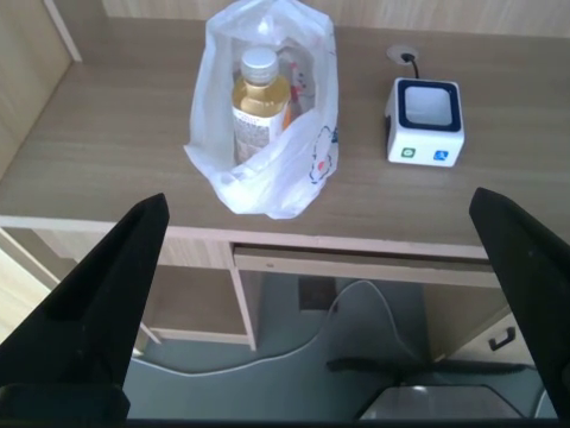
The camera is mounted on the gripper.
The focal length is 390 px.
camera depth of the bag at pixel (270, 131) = 45.6 cm
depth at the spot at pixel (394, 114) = 54.6 cm
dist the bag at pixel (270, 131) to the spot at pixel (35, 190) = 33.8 cm
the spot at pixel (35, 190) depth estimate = 53.1 cm
